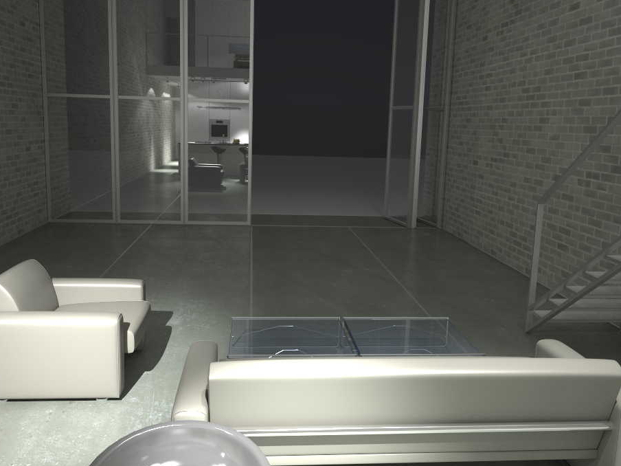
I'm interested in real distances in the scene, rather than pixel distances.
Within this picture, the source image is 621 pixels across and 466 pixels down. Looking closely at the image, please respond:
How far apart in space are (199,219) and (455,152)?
4.29 metres

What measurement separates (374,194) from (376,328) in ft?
35.6

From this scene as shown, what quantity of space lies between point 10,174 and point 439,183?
258 inches

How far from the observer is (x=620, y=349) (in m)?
4.88

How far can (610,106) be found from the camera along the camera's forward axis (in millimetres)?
5565

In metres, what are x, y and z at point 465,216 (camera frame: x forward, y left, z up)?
(9.29, -2.36, 0.26)

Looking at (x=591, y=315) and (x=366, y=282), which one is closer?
(x=591, y=315)

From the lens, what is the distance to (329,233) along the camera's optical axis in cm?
960

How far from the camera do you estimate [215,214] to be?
32.8 ft

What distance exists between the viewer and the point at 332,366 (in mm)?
2555

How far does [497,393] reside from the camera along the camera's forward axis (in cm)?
264

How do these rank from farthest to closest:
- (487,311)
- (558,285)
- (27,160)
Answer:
(27,160), (487,311), (558,285)

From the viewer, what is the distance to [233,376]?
8.16 feet

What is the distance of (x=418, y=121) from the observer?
10032 mm

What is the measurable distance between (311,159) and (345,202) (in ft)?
52.3

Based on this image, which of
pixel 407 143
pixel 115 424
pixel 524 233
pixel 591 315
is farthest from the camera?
pixel 407 143

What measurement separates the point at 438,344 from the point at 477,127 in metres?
5.45

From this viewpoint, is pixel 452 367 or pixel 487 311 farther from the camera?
pixel 487 311

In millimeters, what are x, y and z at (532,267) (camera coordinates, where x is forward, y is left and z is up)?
(5078, -1843, -283)

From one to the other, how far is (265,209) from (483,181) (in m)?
4.77

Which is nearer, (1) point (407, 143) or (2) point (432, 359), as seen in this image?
(2) point (432, 359)

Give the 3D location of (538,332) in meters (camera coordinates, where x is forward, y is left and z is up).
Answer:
(5.23, -1.95, -0.85)

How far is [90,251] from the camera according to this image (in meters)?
7.80
